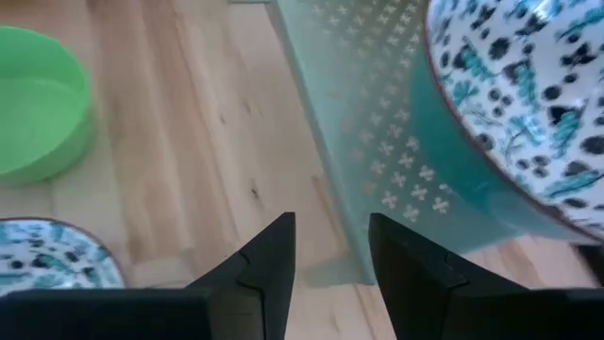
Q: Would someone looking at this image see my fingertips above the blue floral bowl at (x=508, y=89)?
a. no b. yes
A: a
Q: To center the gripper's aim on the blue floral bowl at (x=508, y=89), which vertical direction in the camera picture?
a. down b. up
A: b
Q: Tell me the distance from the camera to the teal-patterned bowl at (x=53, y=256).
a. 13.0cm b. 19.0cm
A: b
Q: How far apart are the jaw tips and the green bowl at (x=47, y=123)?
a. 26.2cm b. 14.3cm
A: a
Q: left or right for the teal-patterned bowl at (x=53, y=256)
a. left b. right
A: a
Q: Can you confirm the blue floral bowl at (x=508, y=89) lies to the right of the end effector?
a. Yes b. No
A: a
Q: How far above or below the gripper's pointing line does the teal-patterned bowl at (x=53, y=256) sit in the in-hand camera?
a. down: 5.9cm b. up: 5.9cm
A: a
